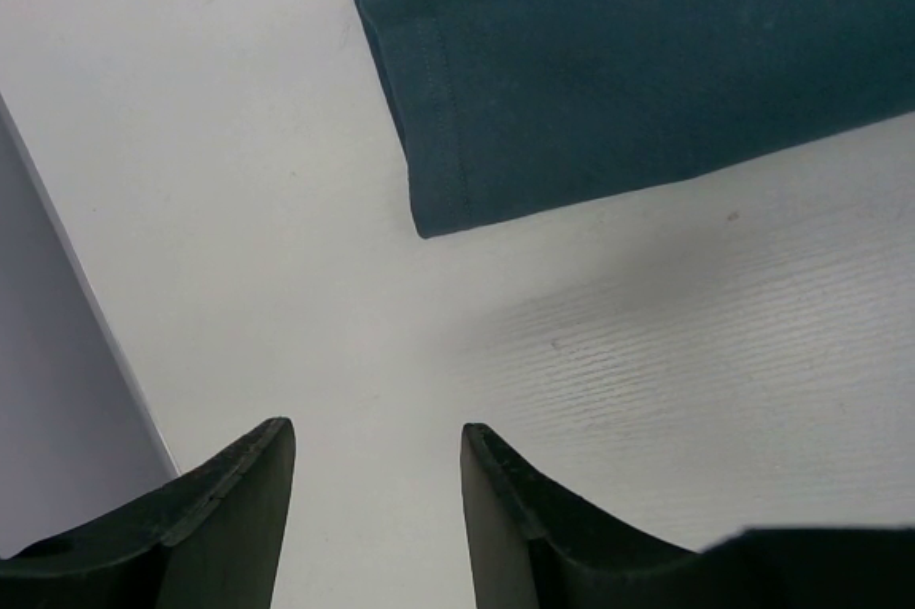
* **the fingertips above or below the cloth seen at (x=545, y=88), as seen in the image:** Below.
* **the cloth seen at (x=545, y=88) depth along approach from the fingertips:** 12 cm.
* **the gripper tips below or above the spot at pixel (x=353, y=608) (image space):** Above.
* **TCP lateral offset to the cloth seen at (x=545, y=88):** 5 cm to the right.
